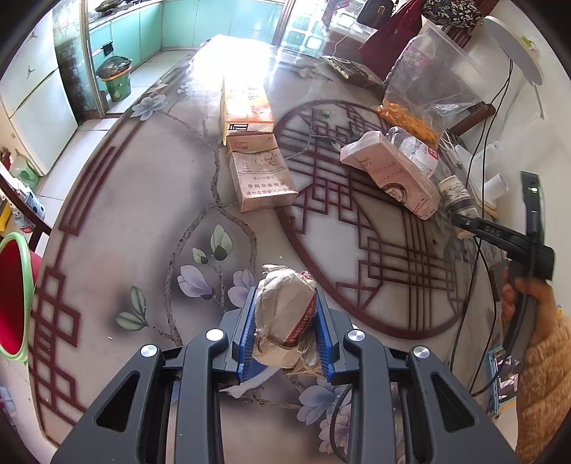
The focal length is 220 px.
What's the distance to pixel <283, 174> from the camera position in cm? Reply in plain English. Estimated at 21.4 centimetres.
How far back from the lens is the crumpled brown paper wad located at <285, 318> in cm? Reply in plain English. Looks like 9.0 centimetres.
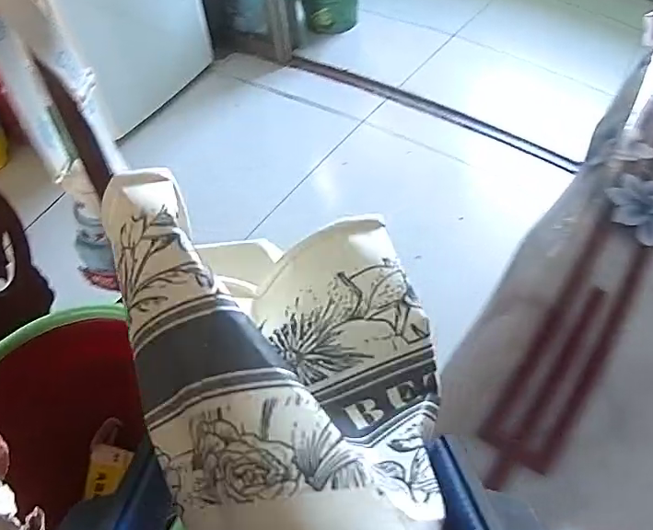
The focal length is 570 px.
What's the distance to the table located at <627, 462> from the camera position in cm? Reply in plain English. Estimated at 25.2 centimetres.
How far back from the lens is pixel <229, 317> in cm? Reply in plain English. Looks like 10.2 centimetres.
